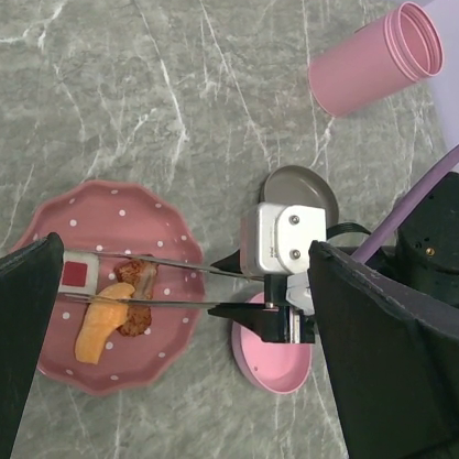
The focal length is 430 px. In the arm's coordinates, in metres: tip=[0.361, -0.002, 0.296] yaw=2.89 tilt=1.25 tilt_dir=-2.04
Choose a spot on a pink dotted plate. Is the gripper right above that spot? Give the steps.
Pink dotted plate: at (104, 216)
Going straight down, the gripper lands at: (22, 297)
Error right in the image ≈ 0.065 m
Error up in the image ≈ 0.082 m
Image right, in the arm's axes = (cos(yaw), sin(yaw)) = (cos(2.89), sin(2.89)) = (-0.969, 0.249)
Image up, in the arm's axes = (-sin(yaw), cos(yaw)) = (-0.249, -0.969)
Move = error right × image right + error up × image up = 0.065 × (-0.969, 0.249) + 0.082 × (-0.249, -0.969) = (-0.083, -0.063) m
Goal = tip + move = (0.361, -0.002) + (-0.083, -0.063) = (0.278, -0.065) m
Length of the move = √((-0.083)² + (-0.063)²) = 0.104 m
Lined up (within 0.02 m)? 0.104 ≥ 0.02, so no
